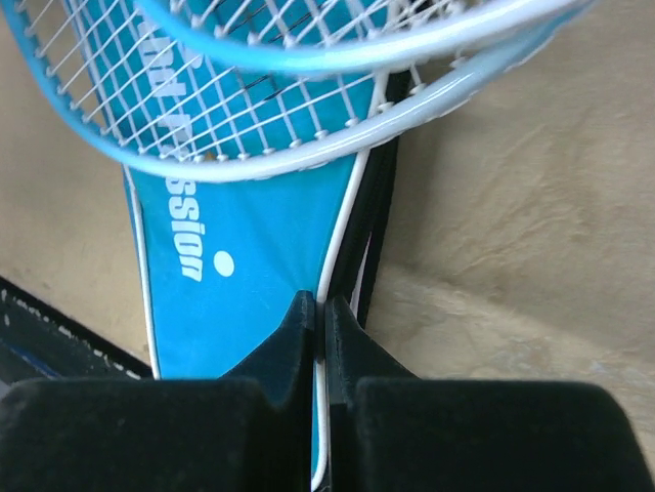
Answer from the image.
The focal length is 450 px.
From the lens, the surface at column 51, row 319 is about 332 millimeters away.
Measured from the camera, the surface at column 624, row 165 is 120 millimeters away.
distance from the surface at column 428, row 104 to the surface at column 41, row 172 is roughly 245 millimeters
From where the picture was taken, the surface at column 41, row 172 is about 260 millimeters away.
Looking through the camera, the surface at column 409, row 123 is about 114 millimeters away.
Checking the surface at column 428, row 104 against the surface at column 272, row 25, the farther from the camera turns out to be the surface at column 272, row 25.
